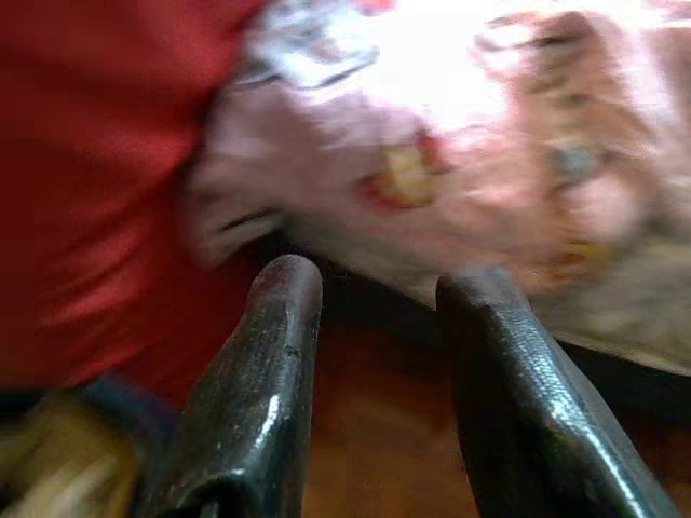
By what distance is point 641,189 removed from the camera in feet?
1.508

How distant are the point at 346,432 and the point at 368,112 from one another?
1.929ft

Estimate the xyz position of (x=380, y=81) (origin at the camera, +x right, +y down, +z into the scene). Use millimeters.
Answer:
(44, -225, 546)

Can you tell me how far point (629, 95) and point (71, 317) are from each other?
0.656 meters

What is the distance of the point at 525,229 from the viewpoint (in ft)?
1.541

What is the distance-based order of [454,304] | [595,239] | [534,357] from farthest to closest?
[595,239] → [454,304] → [534,357]

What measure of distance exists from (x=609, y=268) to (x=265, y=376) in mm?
544

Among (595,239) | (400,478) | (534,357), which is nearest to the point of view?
(534,357)

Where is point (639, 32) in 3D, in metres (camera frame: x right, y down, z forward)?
(0.319, -0.245, 0.463)

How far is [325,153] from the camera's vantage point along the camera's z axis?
0.513m

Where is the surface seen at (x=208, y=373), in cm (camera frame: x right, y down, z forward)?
(-2.1, 1.8, 6.6)

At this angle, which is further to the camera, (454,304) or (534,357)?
(454,304)

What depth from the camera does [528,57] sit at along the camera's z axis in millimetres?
527

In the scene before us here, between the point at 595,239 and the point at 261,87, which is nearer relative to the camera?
the point at 595,239

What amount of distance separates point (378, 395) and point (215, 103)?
0.592m

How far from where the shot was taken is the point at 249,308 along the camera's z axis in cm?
8.0

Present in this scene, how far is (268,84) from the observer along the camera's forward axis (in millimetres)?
526

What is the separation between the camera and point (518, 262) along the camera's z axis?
0.483 meters

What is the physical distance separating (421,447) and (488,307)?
829 millimetres

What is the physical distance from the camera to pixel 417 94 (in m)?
0.542

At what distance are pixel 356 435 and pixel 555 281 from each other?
497 millimetres

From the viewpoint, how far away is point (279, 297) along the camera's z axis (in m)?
0.077

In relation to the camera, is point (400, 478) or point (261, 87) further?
point (400, 478)
